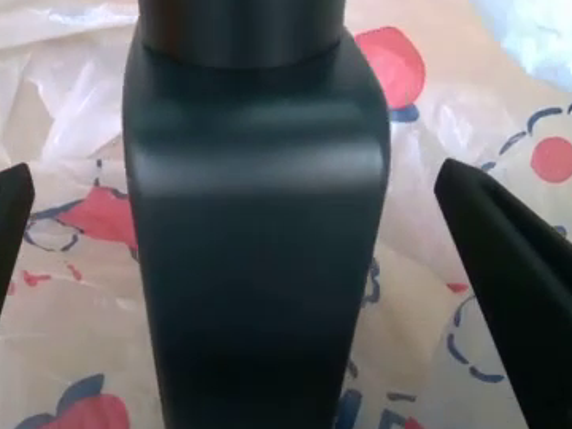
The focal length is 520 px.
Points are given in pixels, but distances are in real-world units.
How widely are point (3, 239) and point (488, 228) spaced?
0.315 feet

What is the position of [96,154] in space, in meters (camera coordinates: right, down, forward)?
(-0.084, -0.027, 0.222)

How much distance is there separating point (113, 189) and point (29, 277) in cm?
5.4

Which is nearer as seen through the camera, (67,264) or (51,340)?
(51,340)

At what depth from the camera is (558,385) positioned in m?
0.092

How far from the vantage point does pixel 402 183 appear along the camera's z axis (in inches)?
6.23

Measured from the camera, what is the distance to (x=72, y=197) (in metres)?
0.207

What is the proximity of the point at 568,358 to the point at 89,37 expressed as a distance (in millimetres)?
192

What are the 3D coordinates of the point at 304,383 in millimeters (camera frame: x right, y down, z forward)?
(3, 30, 96)

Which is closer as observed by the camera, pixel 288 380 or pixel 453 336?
pixel 288 380

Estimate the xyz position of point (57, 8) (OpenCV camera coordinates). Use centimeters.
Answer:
(-8.0, -7.3, 17.2)

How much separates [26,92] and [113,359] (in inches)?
5.18

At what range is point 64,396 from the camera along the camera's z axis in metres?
0.144

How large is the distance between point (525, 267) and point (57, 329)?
13.2 cm

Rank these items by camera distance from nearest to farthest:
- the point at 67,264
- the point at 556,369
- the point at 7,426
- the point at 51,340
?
the point at 556,369 < the point at 7,426 < the point at 51,340 < the point at 67,264

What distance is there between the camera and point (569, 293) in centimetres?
9.6

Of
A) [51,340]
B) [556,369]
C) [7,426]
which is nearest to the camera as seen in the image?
[556,369]

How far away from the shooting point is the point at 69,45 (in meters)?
0.207

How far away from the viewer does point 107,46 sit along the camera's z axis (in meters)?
0.204

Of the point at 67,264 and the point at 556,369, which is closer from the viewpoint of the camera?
the point at 556,369

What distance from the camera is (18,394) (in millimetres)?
141

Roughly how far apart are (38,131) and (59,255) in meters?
0.066

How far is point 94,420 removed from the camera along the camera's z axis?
0.460ft
